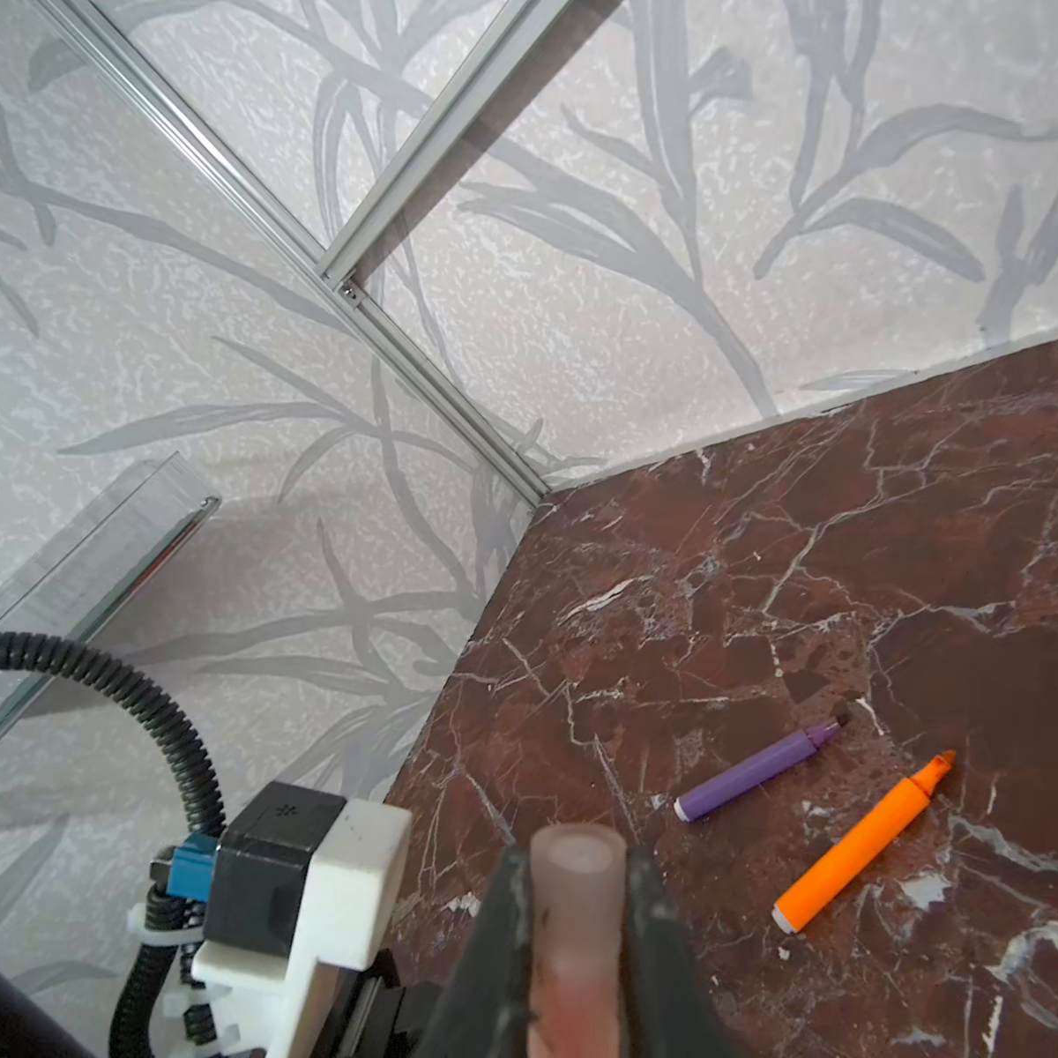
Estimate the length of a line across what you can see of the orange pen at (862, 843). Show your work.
True size ~ 12.2 cm
Edges: (779, 925), (954, 753)
Apparent size = sqrt((954 - 779)**2 + (925 - 753)**2) = 245 px
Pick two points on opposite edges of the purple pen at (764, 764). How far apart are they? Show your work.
True size ~ 12.0 cm
Edges: (676, 814), (846, 719)
Apparent size = sqrt((846 - 676)**2 + (814 - 719)**2) = 195 px
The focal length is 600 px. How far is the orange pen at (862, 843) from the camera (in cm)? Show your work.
Depth = focal length * true size / apparent size = 600 * 12.2 / 245 = 29.9 cm
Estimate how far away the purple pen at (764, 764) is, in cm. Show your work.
Depth = focal length * true size / apparent size = 600 * 12.0 / 195 = 36.9 cm
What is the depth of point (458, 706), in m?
0.679
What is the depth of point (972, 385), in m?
0.454
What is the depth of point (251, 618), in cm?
66.3
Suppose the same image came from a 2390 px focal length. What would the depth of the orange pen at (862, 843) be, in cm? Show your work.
Depth = focal length * true size / apparent size = 2390 * 12.2 / 245 = 119.0 cm
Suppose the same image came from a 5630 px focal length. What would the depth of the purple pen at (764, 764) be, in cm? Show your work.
Depth = focal length * true size / apparent size = 5630 * 12.0 / 195 = 346.5 cm
